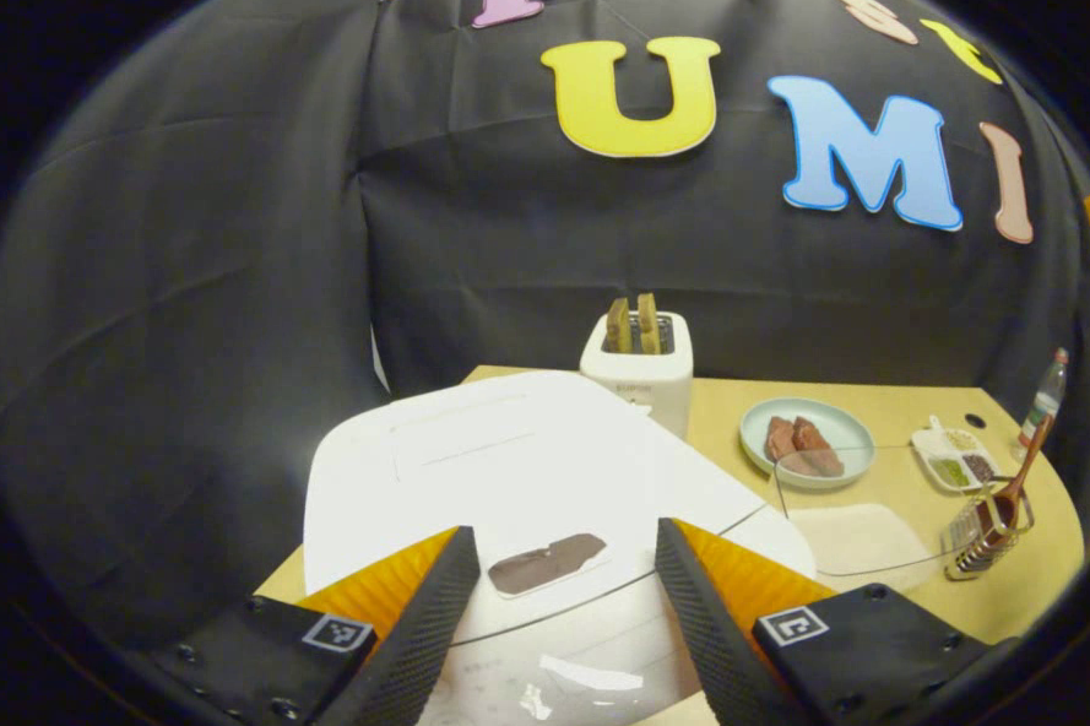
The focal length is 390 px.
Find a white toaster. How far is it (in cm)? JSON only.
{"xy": [646, 379], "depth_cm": 41.2}
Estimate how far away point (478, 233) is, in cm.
74.7
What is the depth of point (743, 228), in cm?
58.4
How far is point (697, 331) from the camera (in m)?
0.707
